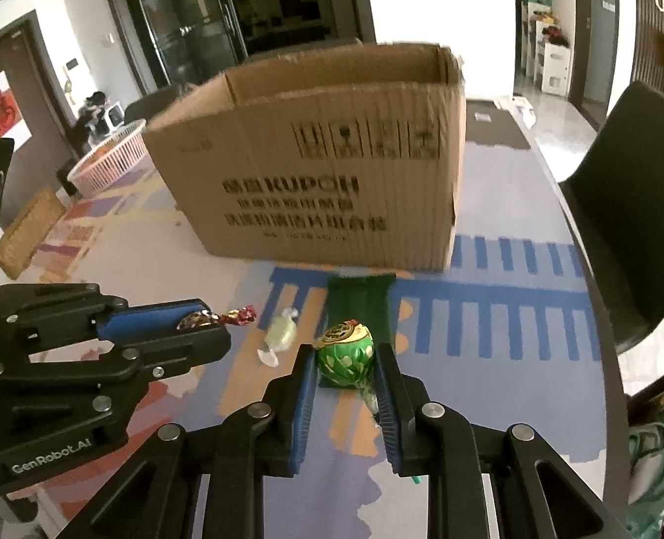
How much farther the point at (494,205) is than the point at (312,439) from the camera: 9.8 cm.
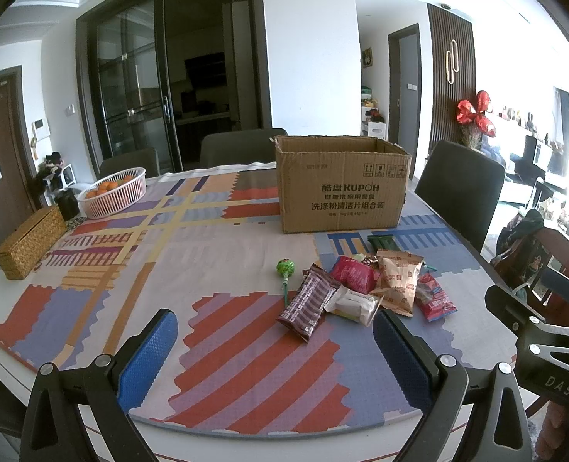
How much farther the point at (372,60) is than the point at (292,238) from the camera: 271.3 cm.
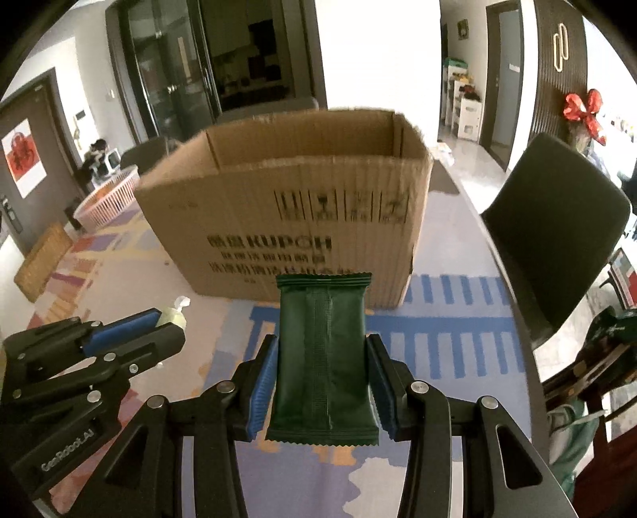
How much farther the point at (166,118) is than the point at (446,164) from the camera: 85.3 cm.
